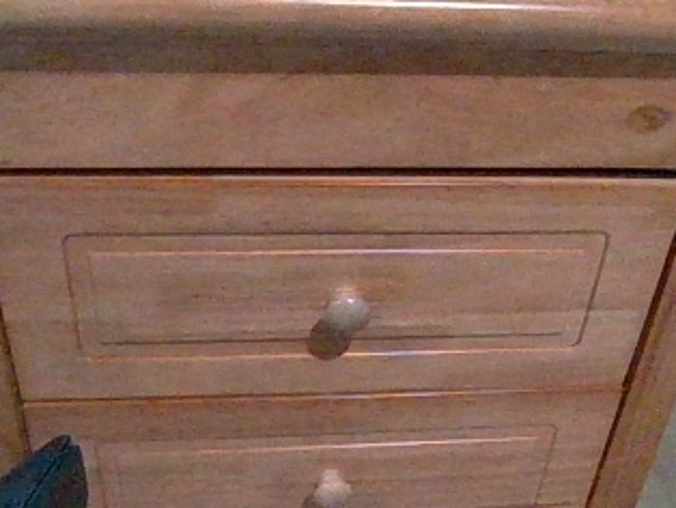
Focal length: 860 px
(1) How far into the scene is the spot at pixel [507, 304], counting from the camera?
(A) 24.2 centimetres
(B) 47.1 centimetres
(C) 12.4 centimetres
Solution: (B)
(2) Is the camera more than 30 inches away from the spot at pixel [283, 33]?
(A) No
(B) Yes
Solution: (A)
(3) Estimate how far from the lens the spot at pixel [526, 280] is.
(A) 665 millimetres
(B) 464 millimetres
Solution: (B)
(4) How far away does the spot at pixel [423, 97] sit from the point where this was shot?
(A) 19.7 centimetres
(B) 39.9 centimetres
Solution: (B)
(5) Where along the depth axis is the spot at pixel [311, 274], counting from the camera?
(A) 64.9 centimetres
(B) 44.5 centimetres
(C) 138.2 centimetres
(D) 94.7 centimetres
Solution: (B)
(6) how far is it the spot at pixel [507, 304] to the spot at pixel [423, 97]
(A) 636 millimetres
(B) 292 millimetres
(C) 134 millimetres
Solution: (C)
